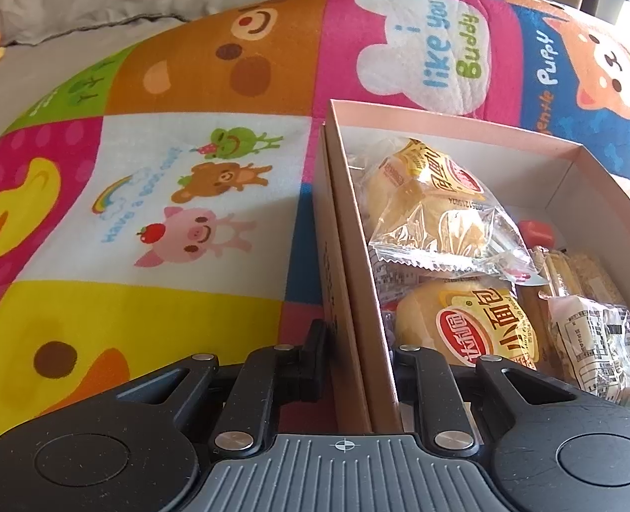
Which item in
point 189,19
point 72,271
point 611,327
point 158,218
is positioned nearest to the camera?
point 611,327

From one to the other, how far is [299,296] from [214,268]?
0.05 meters

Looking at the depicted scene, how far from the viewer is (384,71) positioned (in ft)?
0.97

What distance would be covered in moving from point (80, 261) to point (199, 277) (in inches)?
3.45

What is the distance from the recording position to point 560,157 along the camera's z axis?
0.682 ft

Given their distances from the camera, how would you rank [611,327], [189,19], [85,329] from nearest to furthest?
[611,327], [85,329], [189,19]

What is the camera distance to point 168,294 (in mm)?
181

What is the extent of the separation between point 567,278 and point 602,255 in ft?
0.13

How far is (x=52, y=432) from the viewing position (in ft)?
0.18

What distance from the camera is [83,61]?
0.59 metres

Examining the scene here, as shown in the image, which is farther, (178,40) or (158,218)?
(178,40)

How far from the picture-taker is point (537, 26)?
0.29 m

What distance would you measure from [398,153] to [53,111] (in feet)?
1.17

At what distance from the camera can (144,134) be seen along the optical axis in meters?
0.30

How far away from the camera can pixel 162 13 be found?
0.77 m

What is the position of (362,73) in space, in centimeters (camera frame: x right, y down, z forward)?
(4.0, -16.0, 29.7)

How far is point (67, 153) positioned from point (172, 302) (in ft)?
0.78

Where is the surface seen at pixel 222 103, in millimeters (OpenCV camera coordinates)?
(-82, -131, 298)

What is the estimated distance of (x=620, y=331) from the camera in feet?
0.44

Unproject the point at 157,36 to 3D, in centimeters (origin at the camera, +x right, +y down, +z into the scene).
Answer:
(-16.9, -22.5, 31.4)

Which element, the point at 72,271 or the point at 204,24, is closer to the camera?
the point at 72,271

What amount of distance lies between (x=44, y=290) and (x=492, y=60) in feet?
1.34

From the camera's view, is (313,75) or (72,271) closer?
(72,271)
